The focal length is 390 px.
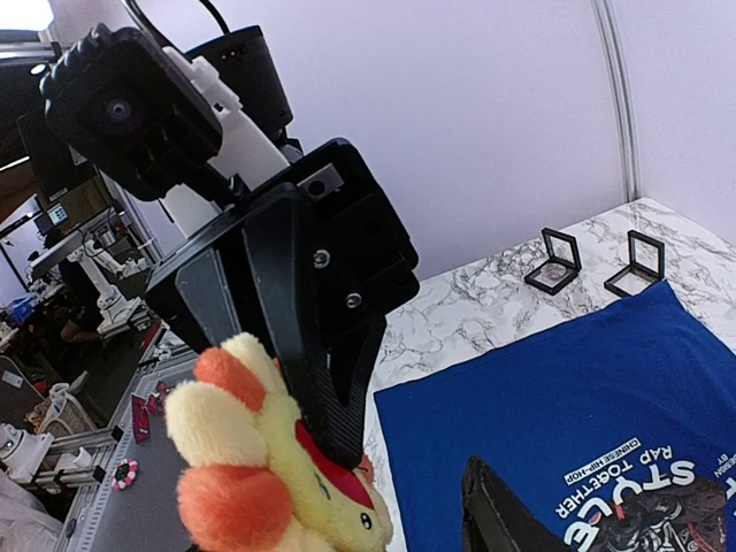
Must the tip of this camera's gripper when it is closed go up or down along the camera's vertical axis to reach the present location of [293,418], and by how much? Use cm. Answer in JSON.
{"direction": "up", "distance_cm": 2.4}

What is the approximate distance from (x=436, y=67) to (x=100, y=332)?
4.518 feet

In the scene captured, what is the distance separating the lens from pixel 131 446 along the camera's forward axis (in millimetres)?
647

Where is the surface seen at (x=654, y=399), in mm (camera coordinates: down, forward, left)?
(146, 358, -333)

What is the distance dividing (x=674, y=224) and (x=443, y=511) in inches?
26.18

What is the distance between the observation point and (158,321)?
3.898 ft

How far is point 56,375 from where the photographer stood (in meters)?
2.63

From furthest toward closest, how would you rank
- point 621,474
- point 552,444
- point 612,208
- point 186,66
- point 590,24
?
point 612,208, point 590,24, point 552,444, point 621,474, point 186,66

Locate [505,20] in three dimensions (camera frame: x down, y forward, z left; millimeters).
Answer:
(-463, 581, -247)

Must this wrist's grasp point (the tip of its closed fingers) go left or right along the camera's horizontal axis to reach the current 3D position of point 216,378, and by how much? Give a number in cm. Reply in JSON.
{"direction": "left", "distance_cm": 2.8}

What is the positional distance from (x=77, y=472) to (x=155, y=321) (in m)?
0.66

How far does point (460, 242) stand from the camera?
791mm

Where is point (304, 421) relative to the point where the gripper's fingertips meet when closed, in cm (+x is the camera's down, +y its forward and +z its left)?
(-2.1, -1.3, 1.5)

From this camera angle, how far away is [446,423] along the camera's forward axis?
46.2 centimetres

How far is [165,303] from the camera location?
13.2 cm

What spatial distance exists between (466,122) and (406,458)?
57.1cm

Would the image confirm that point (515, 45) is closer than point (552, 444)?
No

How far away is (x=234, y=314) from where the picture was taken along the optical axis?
0.10 metres

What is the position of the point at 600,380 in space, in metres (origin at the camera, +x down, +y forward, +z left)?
(0.131, 0.419, -0.288)

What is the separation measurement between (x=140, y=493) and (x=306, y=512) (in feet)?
2.30

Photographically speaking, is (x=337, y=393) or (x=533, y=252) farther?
(x=533, y=252)

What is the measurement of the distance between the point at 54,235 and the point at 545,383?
172.39 inches

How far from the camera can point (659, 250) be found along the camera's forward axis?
475mm

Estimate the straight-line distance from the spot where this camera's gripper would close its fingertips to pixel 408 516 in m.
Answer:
0.35

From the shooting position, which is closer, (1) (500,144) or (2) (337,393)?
(2) (337,393)

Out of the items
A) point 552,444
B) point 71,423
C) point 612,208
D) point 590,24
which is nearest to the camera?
point 552,444

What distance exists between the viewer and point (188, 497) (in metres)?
0.04
